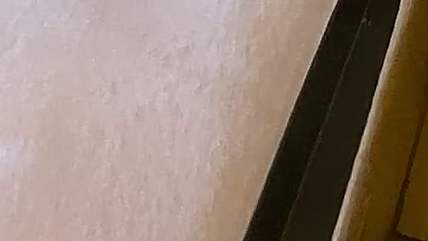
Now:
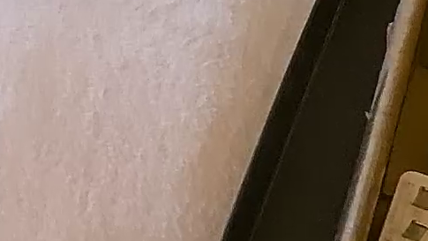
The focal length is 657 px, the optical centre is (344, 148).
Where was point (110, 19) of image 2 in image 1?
[126, 68]
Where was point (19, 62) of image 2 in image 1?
[39, 115]
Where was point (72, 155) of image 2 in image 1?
[88, 207]
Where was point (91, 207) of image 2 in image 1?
out of view
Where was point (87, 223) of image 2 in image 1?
out of view
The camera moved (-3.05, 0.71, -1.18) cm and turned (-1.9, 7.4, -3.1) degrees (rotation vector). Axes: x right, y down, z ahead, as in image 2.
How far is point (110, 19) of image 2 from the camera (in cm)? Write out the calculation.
Match in image 1: (126, 68)
Lens distortion: too large to triangulate
Depth by eye ≈ 31.6 cm
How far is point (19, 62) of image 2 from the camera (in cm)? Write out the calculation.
Match in image 1: (39, 115)
Lens distortion: too large to triangulate
Depth by eye ≈ 30.0 cm
